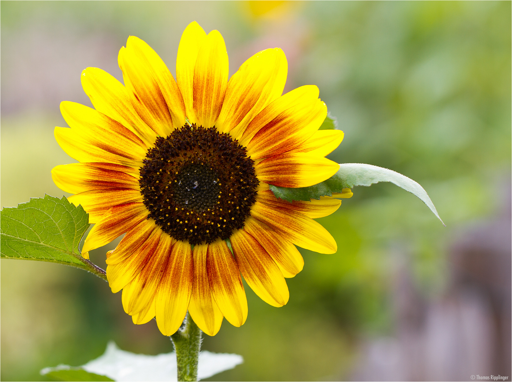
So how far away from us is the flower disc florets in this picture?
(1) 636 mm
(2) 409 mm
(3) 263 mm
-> (3)
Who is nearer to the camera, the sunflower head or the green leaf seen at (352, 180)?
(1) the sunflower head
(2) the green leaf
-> (2)
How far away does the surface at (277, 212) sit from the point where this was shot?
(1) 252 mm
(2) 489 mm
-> (1)
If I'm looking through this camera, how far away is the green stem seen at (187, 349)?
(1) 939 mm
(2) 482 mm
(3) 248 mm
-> (3)
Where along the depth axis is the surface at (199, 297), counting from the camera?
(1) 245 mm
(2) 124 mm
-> (1)
